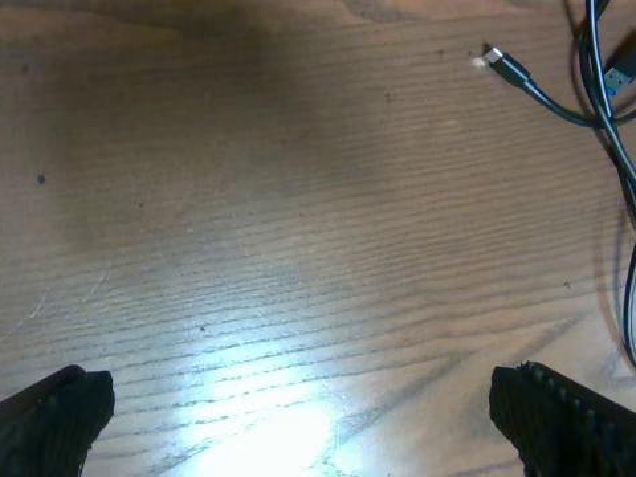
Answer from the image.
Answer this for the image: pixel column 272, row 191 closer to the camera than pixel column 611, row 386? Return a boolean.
true
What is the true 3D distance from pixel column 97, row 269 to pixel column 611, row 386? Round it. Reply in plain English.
The distance of pixel column 97, row 269 from pixel column 611, row 386 is about 12 inches.
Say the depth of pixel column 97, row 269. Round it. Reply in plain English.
The scene depth at pixel column 97, row 269 is 7 inches.
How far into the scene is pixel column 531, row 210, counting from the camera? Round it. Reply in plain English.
The camera sees pixel column 531, row 210 at a depth of 10 inches.
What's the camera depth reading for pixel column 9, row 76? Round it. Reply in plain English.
The z-distance from the camera to pixel column 9, row 76 is 7 inches.
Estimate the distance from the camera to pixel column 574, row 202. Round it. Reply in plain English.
Measured from the camera, pixel column 574, row 202 is 10 inches away.
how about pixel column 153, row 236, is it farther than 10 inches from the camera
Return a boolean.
false
